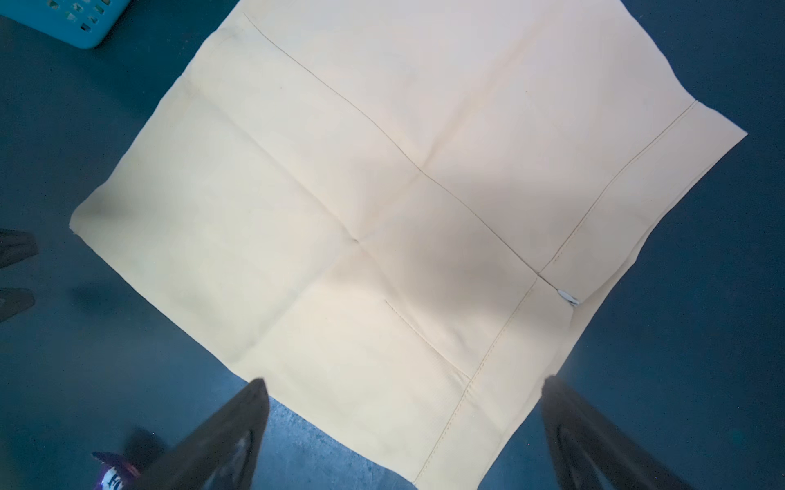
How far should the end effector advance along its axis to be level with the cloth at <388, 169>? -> 16.8 centimeters
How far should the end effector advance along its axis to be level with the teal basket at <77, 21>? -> 26.8 centimeters
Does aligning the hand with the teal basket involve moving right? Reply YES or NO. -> NO
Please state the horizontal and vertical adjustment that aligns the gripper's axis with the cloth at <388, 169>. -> Left by 0.8 centimeters / up by 3.2 centimeters
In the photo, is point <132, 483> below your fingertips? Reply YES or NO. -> YES
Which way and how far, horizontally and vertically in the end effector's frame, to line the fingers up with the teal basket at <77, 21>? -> Left by 31.0 centimeters / up by 14.2 centimeters
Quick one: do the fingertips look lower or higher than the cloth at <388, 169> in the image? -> Lower
